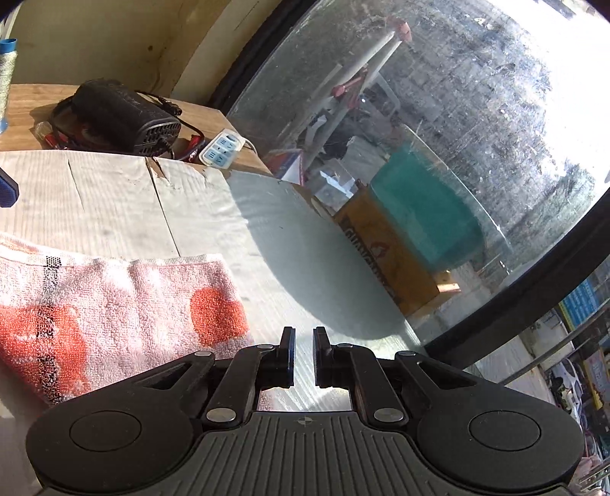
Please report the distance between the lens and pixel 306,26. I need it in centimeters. around 48.4 cm
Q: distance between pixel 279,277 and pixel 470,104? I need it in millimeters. around 412 mm
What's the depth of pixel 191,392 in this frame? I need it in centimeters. around 6.6 cm
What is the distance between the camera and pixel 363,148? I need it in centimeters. around 49.4 cm
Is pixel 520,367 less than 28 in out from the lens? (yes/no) yes
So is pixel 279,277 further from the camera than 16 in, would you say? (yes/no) no
